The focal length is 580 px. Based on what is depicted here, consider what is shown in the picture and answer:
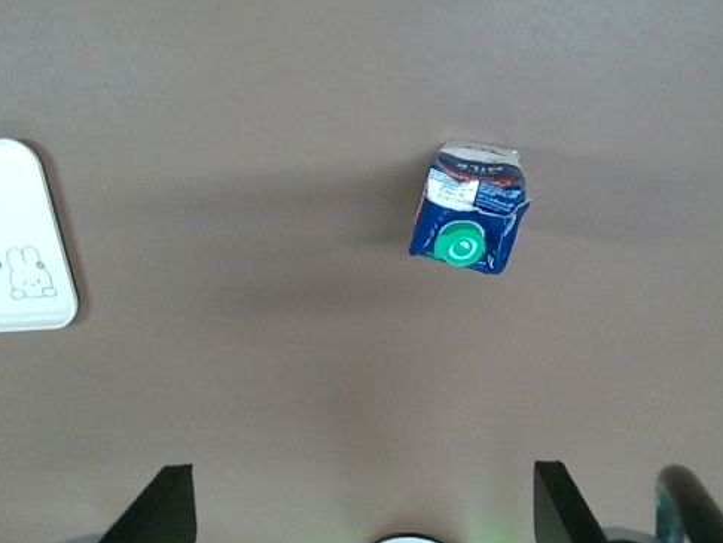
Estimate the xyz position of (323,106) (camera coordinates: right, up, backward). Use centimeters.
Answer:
(-3.7, 16.6, -57.9)

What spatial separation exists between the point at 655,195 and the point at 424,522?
1.542 ft

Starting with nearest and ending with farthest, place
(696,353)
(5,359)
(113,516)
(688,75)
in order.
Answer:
(688,75), (696,353), (5,359), (113,516)

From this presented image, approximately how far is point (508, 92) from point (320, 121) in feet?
0.62

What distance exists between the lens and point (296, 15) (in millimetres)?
557

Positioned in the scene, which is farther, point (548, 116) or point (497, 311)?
point (497, 311)

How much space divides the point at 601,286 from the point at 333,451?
36.7 centimetres

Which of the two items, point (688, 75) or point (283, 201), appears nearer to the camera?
point (688, 75)

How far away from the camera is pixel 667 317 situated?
57.8 centimetres

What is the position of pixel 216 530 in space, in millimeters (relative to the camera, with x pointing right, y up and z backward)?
(-189, -340, -773)

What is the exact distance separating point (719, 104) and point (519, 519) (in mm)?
509

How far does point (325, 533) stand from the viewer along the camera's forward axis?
743 millimetres

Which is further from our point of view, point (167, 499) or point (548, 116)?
point (548, 116)

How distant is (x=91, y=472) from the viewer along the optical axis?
78.0 centimetres

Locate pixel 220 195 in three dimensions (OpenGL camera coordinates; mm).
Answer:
(-150, 82, -628)

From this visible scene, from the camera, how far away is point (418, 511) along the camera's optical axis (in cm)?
70.7

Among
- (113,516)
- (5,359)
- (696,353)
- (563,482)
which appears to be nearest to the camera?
(563,482)

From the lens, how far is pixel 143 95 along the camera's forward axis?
1.998 ft

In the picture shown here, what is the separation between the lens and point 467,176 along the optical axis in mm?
389

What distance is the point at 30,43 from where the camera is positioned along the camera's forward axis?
2.015 ft

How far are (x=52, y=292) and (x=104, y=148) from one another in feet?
0.62

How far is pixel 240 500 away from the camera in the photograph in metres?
0.75

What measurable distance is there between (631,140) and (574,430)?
324 millimetres
